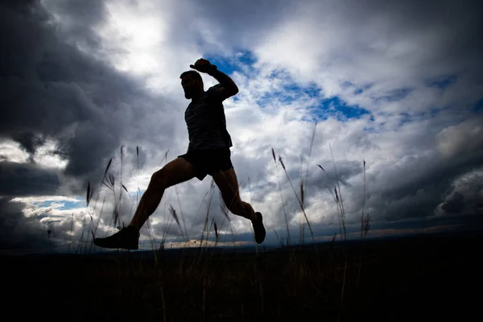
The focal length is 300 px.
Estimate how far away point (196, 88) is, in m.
2.525
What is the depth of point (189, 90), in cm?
251.8
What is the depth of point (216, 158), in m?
2.318
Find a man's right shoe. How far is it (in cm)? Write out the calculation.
Position in the image: (121, 239)
Edges: (94, 244), (138, 236)
Size in pixels = sqrt((138 - 94)^2 + (244 - 236)^2) = 45 px
True size: about 30.0 cm
Depth = focal length * true size / size in pixels = 300 * 30.0 / 45 = 200.0 cm
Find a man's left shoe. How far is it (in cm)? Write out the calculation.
Position in the image: (259, 228)
Edges: (258, 212), (260, 243)
Size in pixels = sqrt((260 - 258)^2 + (243 - 212)^2) = 31 px
True size: about 28.4 cm
Depth = focal length * true size / size in pixels = 300 * 28.4 / 31 = 274.8 cm
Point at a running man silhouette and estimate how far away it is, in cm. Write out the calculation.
Position in the image: (196, 156)
Edges: (136, 248), (229, 77)
Size in pixels = sqrt((229 - 136)^2 + (248 - 77)^2) = 195 px
True size: about 153.7 cm
Depth = focal length * true size / size in pixels = 300 * 153.7 / 195 = 236.5 cm
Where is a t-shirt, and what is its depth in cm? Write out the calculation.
Position in the image: (207, 122)
Edges: (207, 149), (210, 87)
Size in pixels = sqrt((210 - 207)^2 + (149 - 87)^2) = 62 px
True size: about 50.5 cm
Depth = focal length * true size / size in pixels = 300 * 50.5 / 62 = 244.4 cm
